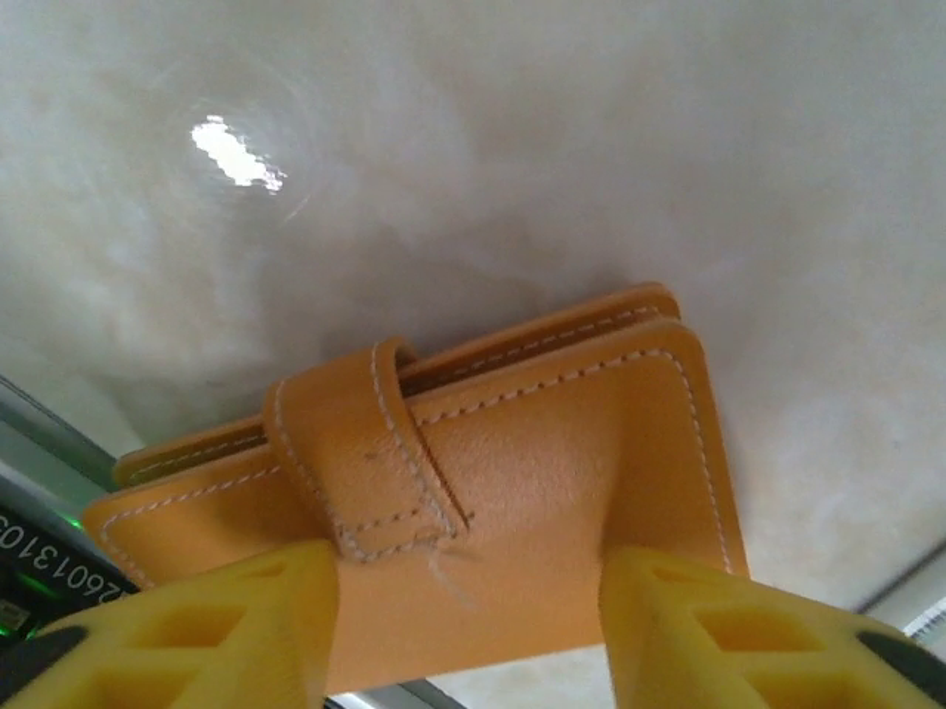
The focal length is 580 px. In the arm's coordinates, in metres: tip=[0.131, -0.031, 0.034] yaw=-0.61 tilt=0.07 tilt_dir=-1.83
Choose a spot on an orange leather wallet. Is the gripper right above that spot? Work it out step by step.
Orange leather wallet: at (532, 473)
Going straight down, the gripper lands at: (467, 549)
Gap right in the picture ≈ 0.010 m
Gap up in the picture ≈ 0.017 m
Picture right, in the arm's axes = (cos(yaw), sin(yaw)) = (cos(-0.61), sin(-0.61)) = (0.820, -0.573)
Picture up, in the arm's axes = (-sin(yaw), cos(yaw)) = (0.573, 0.820)
Move = gap right * picture right + gap up * picture up = 0.010 * (0.820, -0.573) + 0.017 * (0.573, 0.820) = (0.018, 0.008) m
Target = tip + move = (0.131, -0.031) + (0.018, 0.008) = (0.149, -0.023) m
Distance to move = sqrt(0.018^2 + 0.008^2) = 0.01970 m
Lined up (within 0.02 m)? 0.01970 < 0.02, so yes
